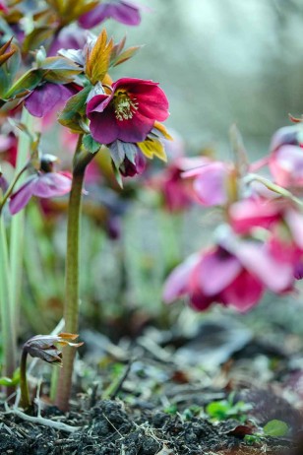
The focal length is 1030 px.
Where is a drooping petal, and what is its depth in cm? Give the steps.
Position in the image: (266, 266)
Edge pixels: (238, 243), (290, 286)
Size in pixels = sqrt((290 - 238)^2 + (286 - 243)^2) = 67 px
Physical size ≈ 3.7 cm
Depth = focal length * physical size / size in pixels = 1030 * 3.7 / 67 = 56.9 cm
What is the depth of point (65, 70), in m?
0.644
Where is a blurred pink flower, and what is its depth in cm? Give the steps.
Position in the image: (231, 275)
Edge pixels: (164, 287), (294, 264)
Size in pixels = sqrt((294 - 164)^2 + (287 - 264)^2) = 132 px
Physical size ≈ 8.4 cm
Depth = focal length * physical size / size in pixels = 1030 * 8.4 / 132 = 65.5 cm
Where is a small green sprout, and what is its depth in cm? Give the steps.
Position in the image: (228, 409)
Edge pixels: (206, 410), (251, 408)
Size in pixels = sqrt((251 - 206)^2 + (410 - 408)^2) = 45 px
Physical size ≈ 3.3 cm
Depth = focal length * physical size / size in pixels = 1030 * 3.3 / 45 = 75.5 cm
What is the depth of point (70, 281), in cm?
68.5
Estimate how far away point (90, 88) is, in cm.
63.4
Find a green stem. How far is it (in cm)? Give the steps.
Position in the image: (72, 273)
Edge pixels: (64, 411), (80, 135)
Size in pixels = sqrt((80 - 64)^2 + (411 - 135)^2) = 276 px
Physical size ≈ 18.3 cm
Depth = focal length * physical size / size in pixels = 1030 * 18.3 / 276 = 68.3 cm
